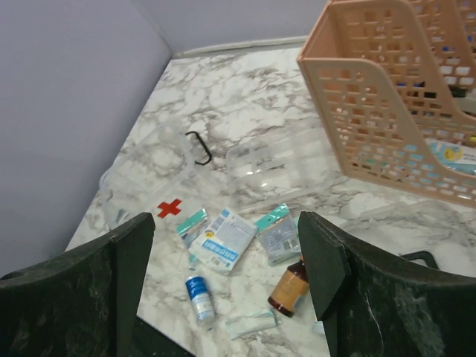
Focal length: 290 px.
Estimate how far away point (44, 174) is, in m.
0.757
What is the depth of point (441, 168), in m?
0.362
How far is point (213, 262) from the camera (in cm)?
53.3
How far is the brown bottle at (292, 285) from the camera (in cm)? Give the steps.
Real size ≈ 4.3 cm
Edge pixels: (280, 278), (306, 293)
Size in pixels = √((306 - 280)² + (293 - 278)²) = 30 px
Depth = focal length · real size / size in pixels = 290 · 4.3 / 30 = 41.6 cm
